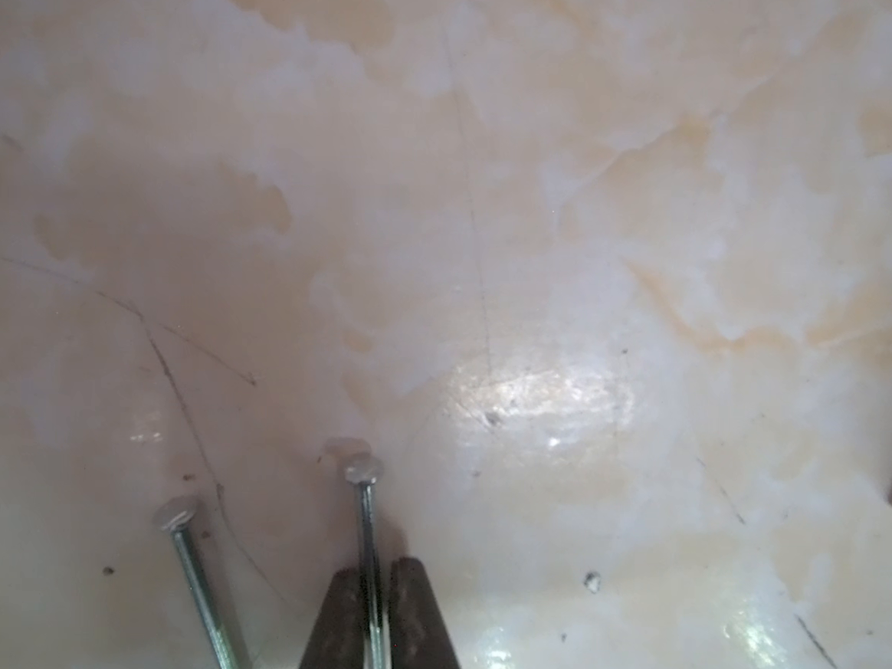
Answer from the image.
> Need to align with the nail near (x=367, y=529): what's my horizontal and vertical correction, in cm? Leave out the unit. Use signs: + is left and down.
[0.1, -1.3]
